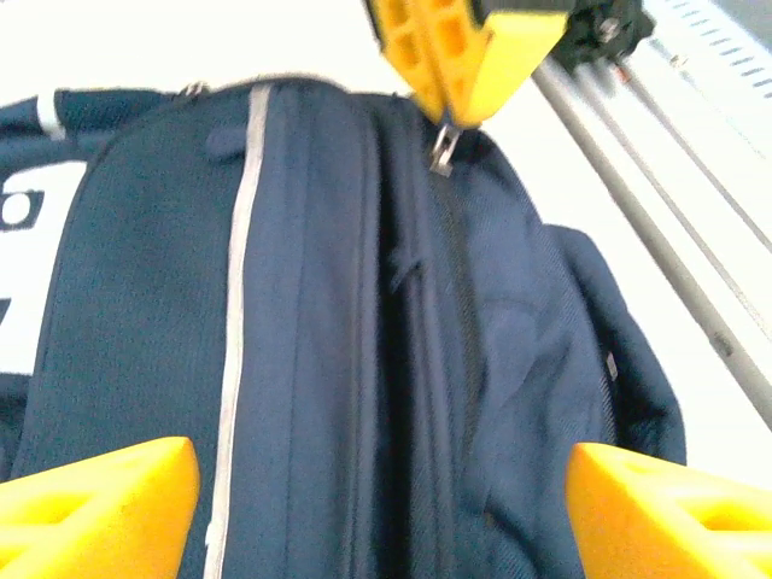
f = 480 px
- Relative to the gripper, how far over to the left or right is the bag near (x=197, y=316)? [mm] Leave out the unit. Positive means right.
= -72
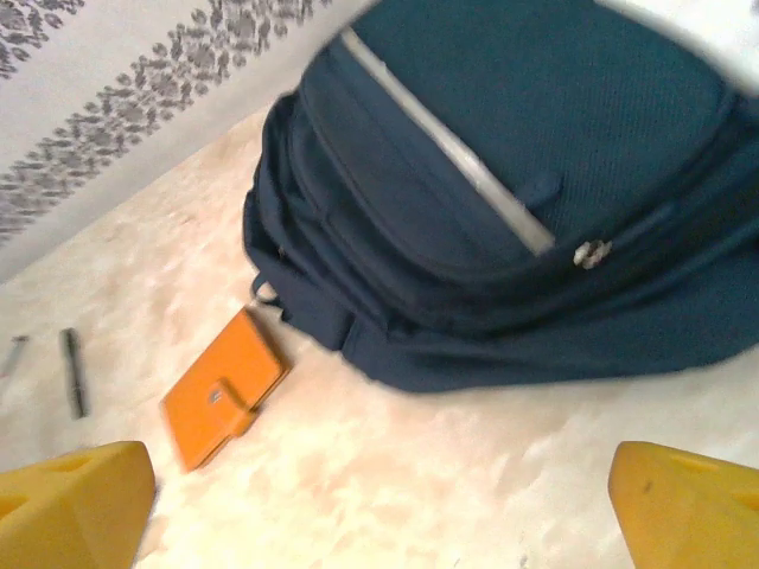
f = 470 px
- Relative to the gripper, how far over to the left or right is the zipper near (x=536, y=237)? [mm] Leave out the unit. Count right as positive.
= +68
